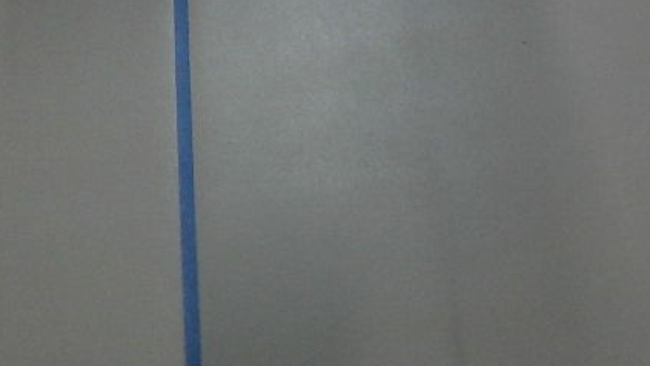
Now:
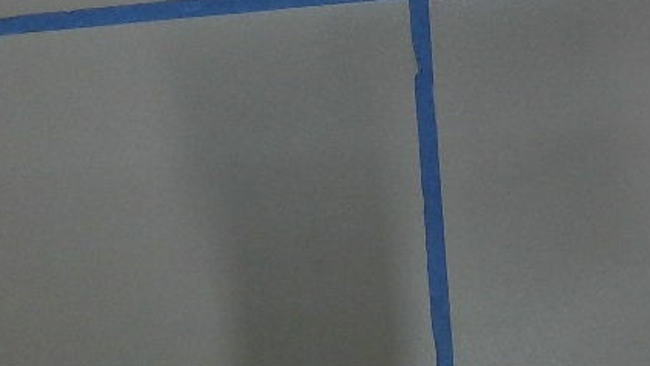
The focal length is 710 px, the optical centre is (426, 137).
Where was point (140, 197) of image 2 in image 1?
out of view
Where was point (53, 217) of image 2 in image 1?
out of view
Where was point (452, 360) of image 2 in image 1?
out of view
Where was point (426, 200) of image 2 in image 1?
out of view
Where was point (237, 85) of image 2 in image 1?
out of view
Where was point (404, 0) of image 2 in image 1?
out of view
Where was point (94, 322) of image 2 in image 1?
out of view
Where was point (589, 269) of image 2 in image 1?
out of view
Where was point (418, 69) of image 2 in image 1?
out of view
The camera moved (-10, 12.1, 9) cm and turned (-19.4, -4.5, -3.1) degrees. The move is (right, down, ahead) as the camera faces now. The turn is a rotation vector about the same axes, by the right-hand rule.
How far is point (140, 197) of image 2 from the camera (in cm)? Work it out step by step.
Match in image 1: out of view, so can't triangulate
Estimated depth: about 38.3 cm
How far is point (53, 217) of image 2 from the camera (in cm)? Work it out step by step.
Match in image 1: out of view, so can't triangulate
Estimated depth: about 38.7 cm
